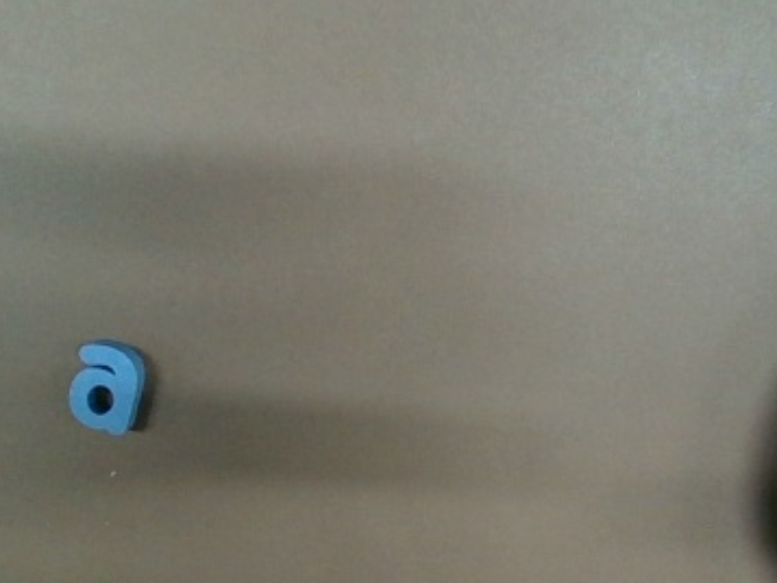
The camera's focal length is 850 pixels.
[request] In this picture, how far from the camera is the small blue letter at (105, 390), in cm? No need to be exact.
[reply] 32 centimetres
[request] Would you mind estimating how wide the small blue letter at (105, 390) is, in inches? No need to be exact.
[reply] 1 inch
